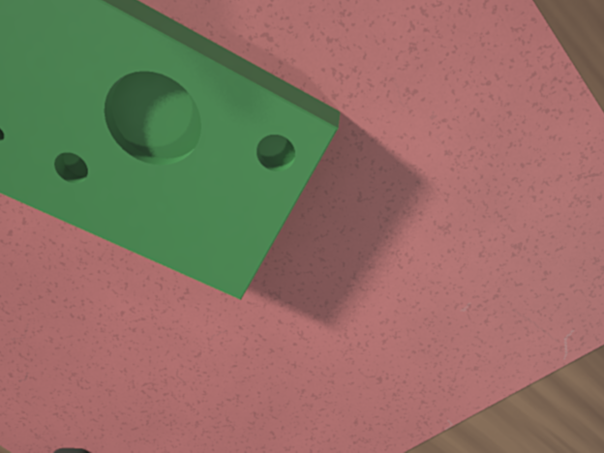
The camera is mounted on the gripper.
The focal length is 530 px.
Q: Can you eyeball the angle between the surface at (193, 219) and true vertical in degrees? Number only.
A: 90
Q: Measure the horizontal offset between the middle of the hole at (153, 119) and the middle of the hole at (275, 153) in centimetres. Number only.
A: 3
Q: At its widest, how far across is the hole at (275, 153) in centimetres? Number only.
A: 1
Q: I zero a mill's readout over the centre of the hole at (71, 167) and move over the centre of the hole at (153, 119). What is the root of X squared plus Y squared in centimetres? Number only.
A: 3
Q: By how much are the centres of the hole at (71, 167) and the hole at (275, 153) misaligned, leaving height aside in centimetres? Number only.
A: 6
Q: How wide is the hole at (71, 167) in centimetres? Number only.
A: 1
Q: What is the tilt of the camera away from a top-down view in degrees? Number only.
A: 29
